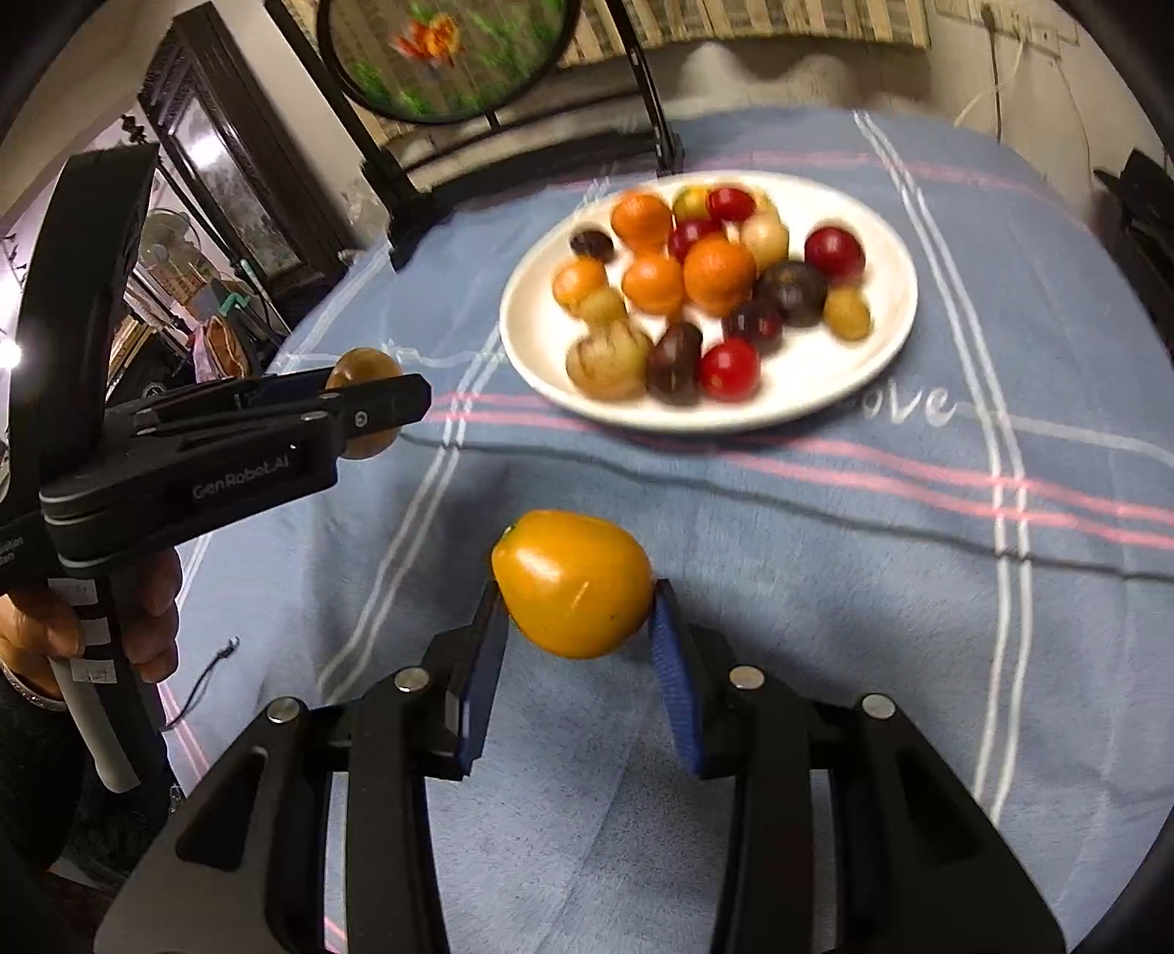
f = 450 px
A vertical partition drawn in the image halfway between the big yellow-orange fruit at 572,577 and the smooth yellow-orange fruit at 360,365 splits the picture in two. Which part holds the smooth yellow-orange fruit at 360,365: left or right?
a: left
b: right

a

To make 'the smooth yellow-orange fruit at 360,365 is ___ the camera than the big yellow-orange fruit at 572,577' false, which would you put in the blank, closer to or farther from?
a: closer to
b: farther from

a

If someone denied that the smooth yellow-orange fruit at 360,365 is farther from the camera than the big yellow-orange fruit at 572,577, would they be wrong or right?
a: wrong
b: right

a

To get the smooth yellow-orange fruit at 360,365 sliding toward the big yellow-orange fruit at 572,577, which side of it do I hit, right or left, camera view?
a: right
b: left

b

